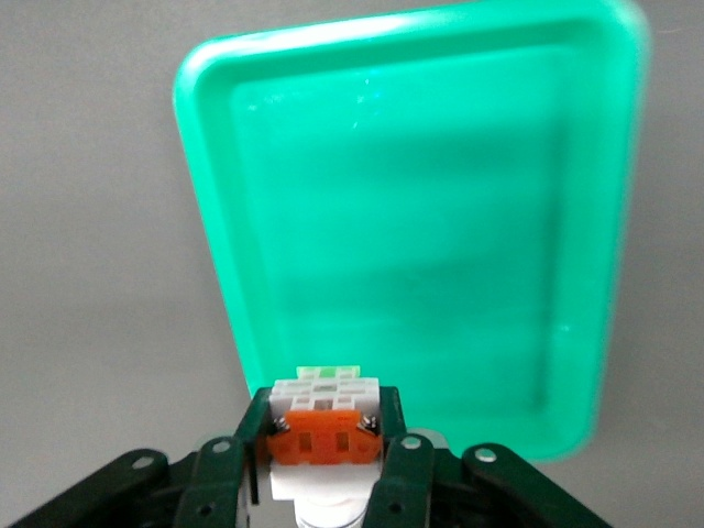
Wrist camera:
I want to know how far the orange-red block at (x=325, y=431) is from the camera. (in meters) About 0.125 m.
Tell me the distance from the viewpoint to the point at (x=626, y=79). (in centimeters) About 22.9 cm.
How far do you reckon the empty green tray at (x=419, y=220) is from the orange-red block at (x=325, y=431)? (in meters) About 0.198 m.
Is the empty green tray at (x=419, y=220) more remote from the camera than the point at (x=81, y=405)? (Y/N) N.
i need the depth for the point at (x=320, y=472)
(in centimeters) About 12.7 cm.
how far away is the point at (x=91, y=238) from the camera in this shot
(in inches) About 12.5 in.
